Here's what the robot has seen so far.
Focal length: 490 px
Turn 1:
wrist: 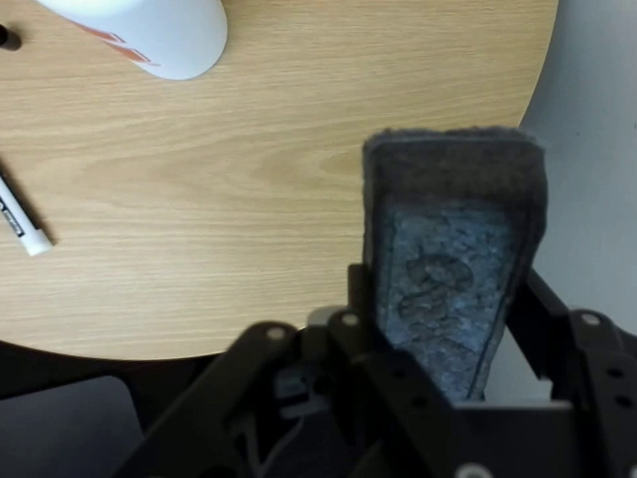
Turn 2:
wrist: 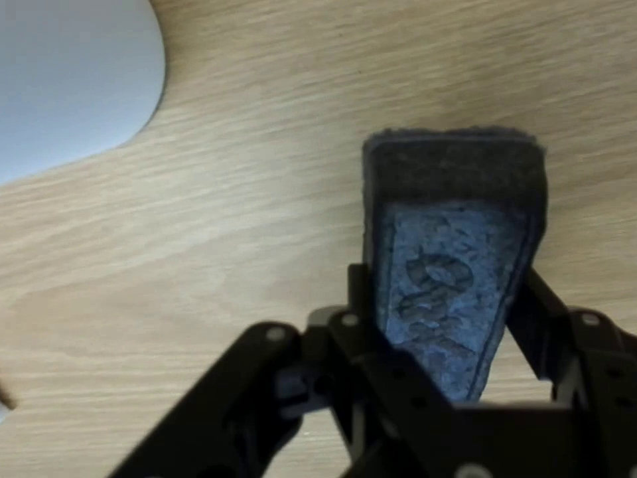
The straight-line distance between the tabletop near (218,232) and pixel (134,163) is 2.0 inches.
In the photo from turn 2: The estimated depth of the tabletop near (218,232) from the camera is 9.5 inches.
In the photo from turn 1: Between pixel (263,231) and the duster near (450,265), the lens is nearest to the duster near (450,265).
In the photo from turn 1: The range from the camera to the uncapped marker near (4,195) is 16.9 inches.
